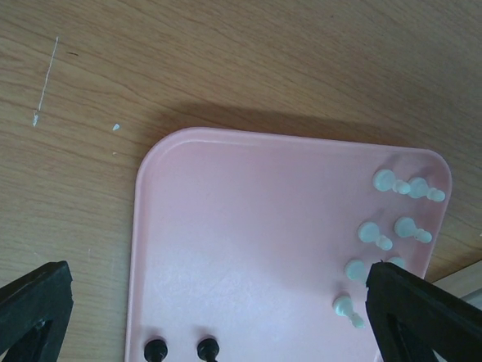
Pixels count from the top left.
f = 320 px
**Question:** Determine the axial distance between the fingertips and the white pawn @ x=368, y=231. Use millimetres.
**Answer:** It's 117 millimetres.

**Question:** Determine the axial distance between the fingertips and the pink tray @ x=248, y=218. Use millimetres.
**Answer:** It's 103 millimetres.

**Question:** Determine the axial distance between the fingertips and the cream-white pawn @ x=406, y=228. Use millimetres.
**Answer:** It's 122 millimetres.

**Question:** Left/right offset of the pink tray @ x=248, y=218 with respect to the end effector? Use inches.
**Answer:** About 0.7 inches to the right.

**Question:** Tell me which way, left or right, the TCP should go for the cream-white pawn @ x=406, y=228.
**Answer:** Should be right.

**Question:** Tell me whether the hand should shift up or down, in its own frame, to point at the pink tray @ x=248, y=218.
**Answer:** For pointing at the pink tray @ x=248, y=218, the required vertical shift in the gripper's own frame is down.

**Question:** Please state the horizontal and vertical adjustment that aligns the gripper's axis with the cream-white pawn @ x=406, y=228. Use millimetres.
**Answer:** Shift 138 millimetres to the right and 68 millimetres down.

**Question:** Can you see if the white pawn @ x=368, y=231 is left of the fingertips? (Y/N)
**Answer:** N

